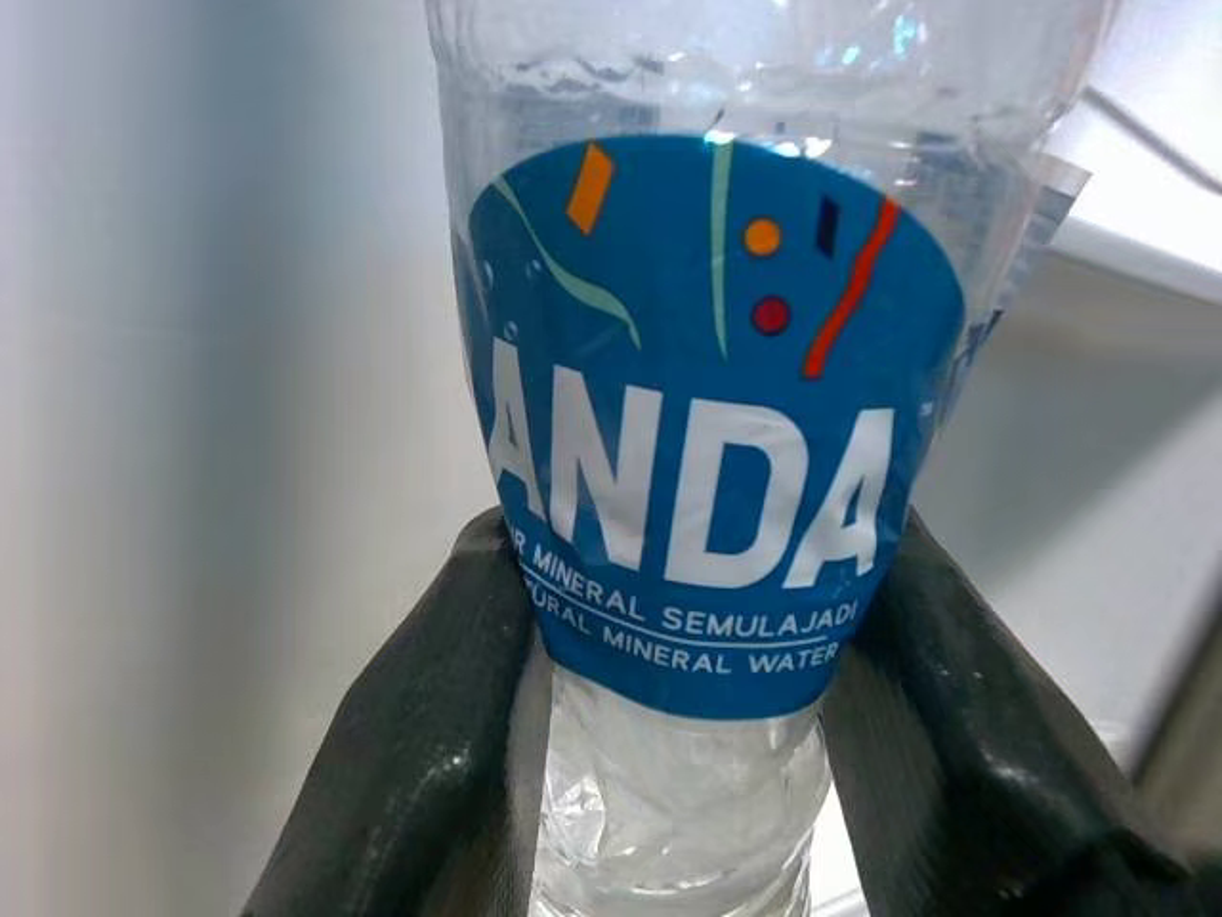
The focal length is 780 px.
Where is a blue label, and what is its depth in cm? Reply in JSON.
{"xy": [732, 516], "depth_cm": 6.0}
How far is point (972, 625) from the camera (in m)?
0.065
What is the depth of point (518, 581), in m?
0.071
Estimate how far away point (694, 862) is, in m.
0.092
